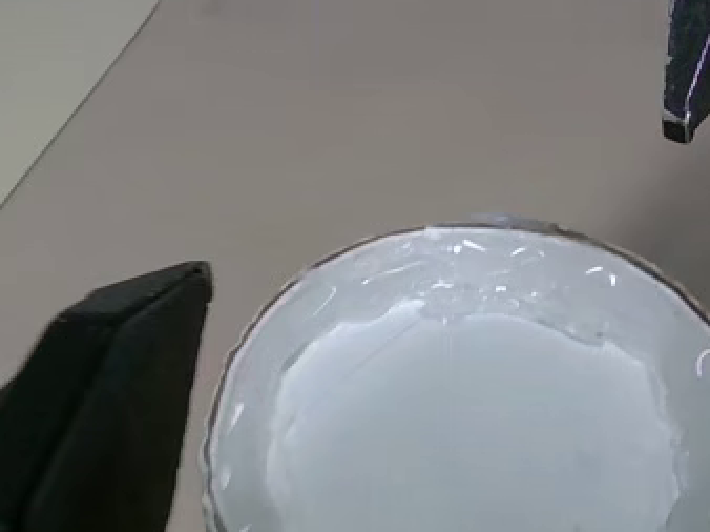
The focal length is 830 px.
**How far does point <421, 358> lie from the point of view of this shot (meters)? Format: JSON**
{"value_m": 0.085}

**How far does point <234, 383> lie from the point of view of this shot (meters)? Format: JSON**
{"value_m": 0.078}

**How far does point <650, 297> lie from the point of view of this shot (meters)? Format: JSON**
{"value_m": 0.092}

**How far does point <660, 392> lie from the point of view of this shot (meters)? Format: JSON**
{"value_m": 0.081}

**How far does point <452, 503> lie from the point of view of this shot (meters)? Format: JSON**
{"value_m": 0.074}

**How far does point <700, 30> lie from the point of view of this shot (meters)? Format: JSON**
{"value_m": 0.112}

